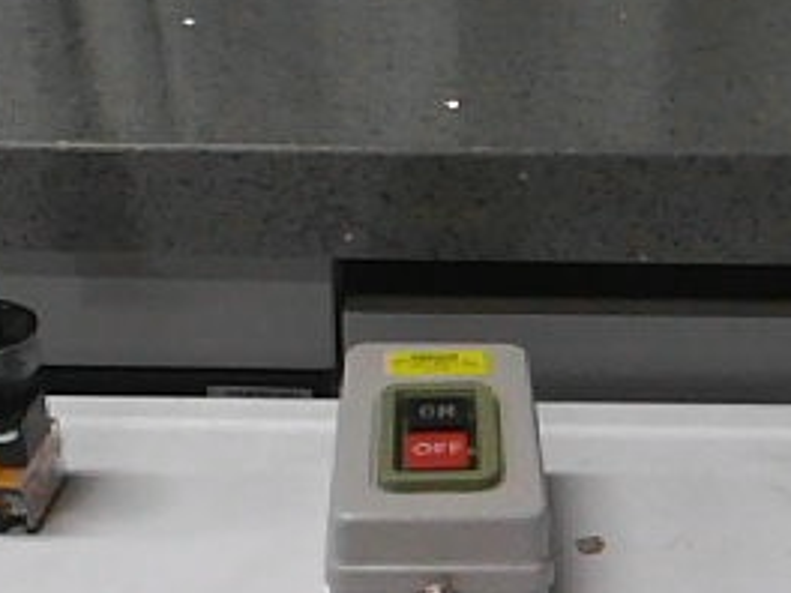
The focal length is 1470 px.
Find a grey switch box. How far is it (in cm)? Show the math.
Pixel: (435, 516)
Edge pixels: (331, 504), (546, 504)
Span in pixels = 546 − 331 = 215 px
Physical span ≈ 5.5 cm
Distance from the camera = focal length × physical span / span in pixels = 1470 × 5.5 / 215 = 37.6 cm
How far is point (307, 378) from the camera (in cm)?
53.5
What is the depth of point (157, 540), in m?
0.450
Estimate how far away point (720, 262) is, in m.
0.486
